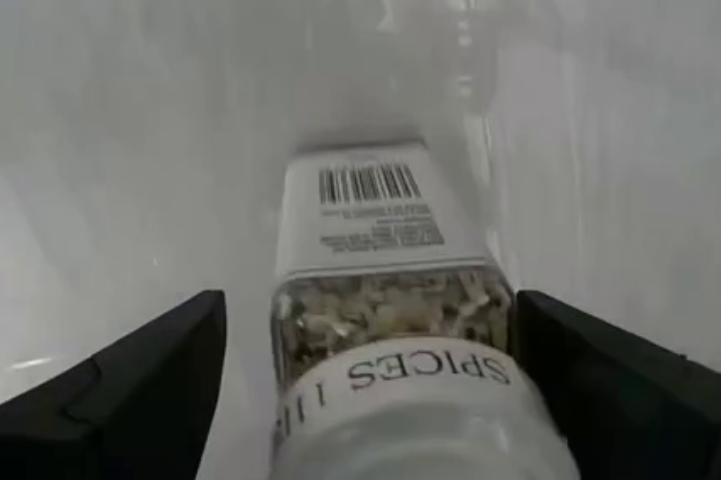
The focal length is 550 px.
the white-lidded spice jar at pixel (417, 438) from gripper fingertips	4 cm
